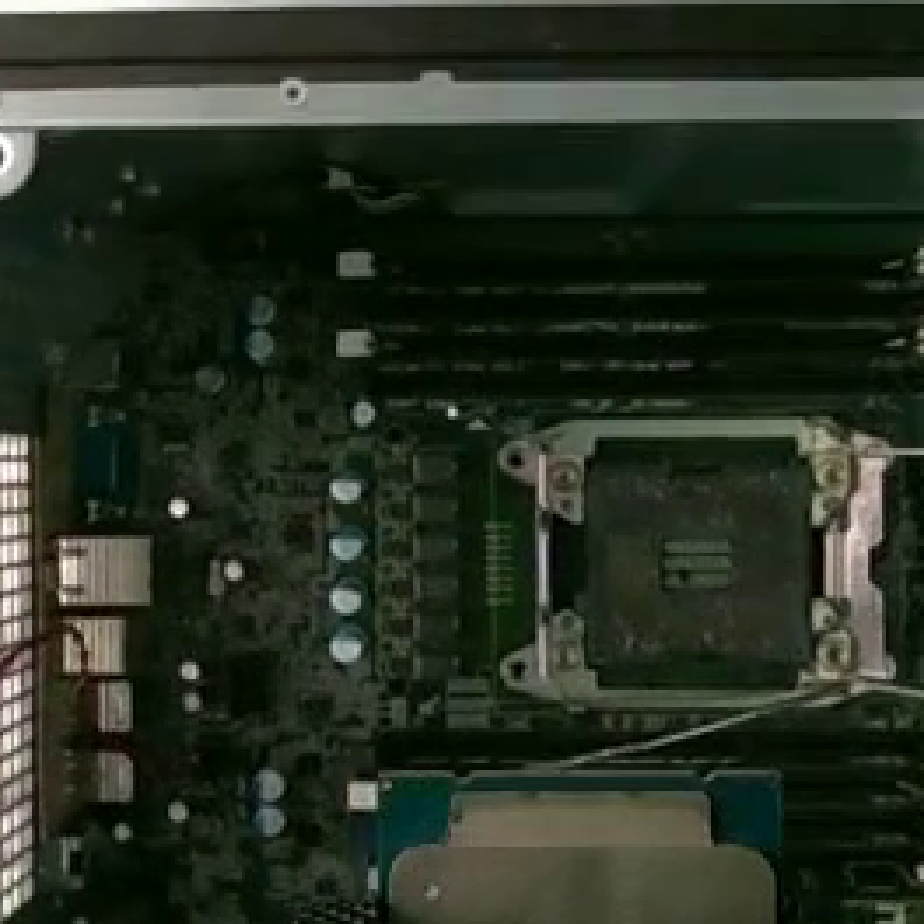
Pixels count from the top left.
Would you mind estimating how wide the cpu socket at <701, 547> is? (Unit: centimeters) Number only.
8.7
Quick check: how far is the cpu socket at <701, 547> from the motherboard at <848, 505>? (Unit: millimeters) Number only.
39
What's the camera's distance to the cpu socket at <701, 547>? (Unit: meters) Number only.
0.364
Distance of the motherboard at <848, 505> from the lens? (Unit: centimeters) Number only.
35.8
